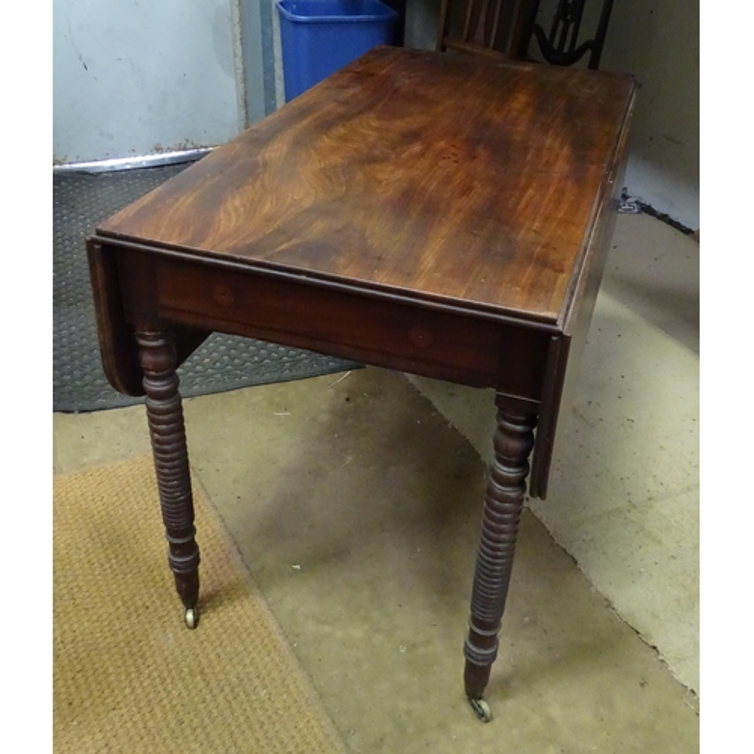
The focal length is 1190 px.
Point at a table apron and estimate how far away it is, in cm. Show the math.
Position in the image: (337, 323)
Edge pixels: (122, 278), (542, 365)
Size in the image = √((542 − 122)² + (365 − 278)²) = 429 px
True size ≈ 53.8 cm
Distance = focal length × true size / size in the image = 1190 × 53.8 / 429 = 149.2 cm
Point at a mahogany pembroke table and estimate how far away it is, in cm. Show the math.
Position in the image: (382, 264)
Edge pixels: (110, 377), (622, 160)
Size in the image = √((622 − 110)² + (377 − 160)²) = 556 px
True size ≈ 73.2 cm
Distance = focal length × true size / size in the image = 1190 × 73.2 / 556 = 156.7 cm
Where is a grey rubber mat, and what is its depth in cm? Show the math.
Position in the image: (80, 317)
Edge pixels: (53, 232), (246, 386)
Size in the image = √((246 − 53)² + (386 − 232)²) = 247 px
True size ≈ 54.0 cm
Distance = focal length × true size / size in the image = 1190 × 54.0 / 247 = 260.2 cm
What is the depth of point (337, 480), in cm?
220.0
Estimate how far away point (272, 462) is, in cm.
224.0
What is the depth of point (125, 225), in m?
1.532
